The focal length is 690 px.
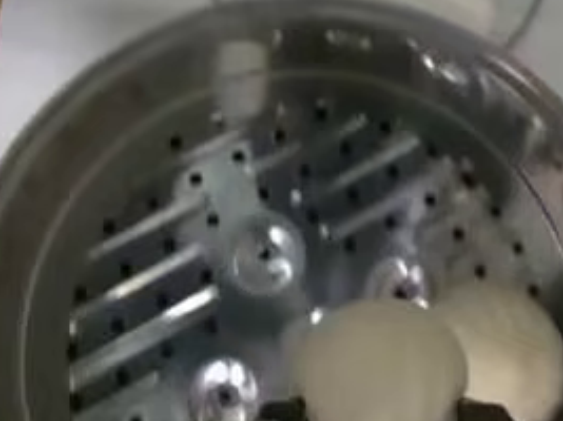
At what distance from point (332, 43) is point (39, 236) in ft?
0.522

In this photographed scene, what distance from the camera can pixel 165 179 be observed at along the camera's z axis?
1.123 feet

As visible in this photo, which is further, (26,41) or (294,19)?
(26,41)

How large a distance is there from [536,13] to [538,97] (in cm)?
26.4

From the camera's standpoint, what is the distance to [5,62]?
0.524 m

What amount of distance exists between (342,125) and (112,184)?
114mm

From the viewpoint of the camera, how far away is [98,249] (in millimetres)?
339

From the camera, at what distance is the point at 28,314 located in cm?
32.1

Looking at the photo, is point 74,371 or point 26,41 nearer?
point 74,371

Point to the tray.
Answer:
(150, 306)

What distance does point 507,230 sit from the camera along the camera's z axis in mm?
329

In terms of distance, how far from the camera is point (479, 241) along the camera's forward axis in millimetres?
333

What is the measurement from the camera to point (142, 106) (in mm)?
326

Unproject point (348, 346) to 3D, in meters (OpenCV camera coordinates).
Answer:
(0.023, 0.045, 0.226)

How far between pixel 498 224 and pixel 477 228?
10 millimetres

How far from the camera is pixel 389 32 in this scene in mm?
315

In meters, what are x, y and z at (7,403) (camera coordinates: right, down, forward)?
(-0.118, 0.084, 0.307)
